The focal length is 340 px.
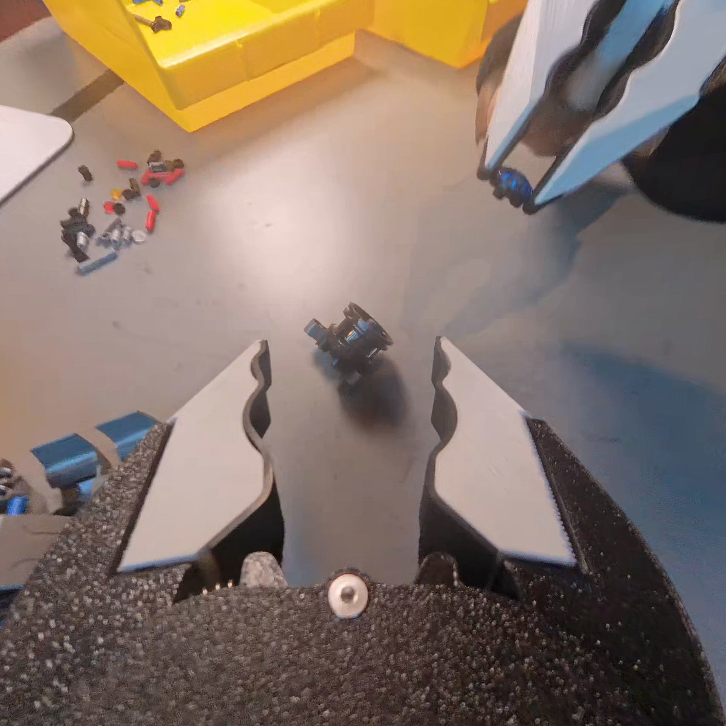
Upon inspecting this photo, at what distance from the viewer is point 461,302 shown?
0.693 ft

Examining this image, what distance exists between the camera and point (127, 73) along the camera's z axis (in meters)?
0.306

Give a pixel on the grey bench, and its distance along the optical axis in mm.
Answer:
(258, 234), 241 mm

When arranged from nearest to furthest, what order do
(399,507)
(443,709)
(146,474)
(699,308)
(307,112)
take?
(443,709) < (146,474) < (399,507) < (699,308) < (307,112)

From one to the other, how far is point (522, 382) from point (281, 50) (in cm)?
31.5

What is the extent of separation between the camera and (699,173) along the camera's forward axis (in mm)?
233

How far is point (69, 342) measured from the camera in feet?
0.661

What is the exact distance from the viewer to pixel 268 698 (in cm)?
4.0

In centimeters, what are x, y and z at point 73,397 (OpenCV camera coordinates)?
(-15.8, 1.9, 18.5)

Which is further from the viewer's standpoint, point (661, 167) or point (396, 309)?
point (661, 167)

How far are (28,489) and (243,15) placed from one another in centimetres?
50.0

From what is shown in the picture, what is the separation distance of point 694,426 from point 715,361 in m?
0.045

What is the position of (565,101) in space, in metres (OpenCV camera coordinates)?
(0.103, -0.132, 0.182)

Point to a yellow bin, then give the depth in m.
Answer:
[258, 56], 0.276 m

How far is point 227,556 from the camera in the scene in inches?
2.44

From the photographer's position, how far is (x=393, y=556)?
0.483 feet

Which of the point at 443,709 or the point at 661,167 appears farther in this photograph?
the point at 661,167

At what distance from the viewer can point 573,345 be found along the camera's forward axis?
0.642 ft

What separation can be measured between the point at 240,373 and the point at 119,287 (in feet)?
0.554
